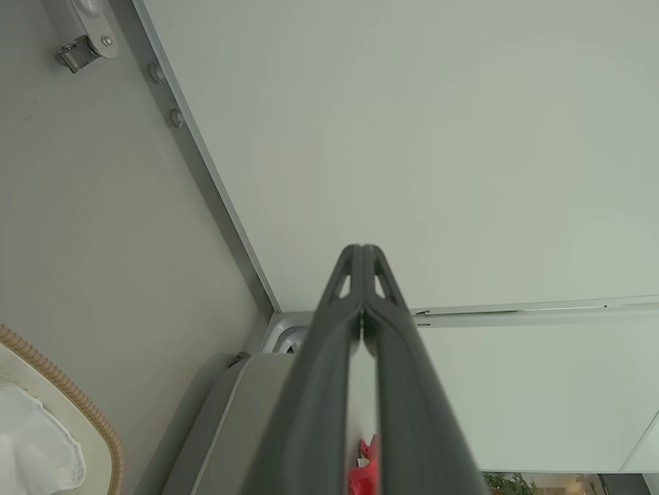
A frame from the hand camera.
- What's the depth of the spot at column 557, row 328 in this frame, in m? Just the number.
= 0.838
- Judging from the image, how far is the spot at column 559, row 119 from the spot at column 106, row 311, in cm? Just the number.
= 81.2
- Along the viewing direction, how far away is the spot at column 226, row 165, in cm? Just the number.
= 71.7
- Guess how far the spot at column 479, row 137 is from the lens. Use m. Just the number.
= 0.582
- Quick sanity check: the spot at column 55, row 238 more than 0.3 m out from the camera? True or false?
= True
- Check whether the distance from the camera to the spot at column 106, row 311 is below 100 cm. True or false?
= True
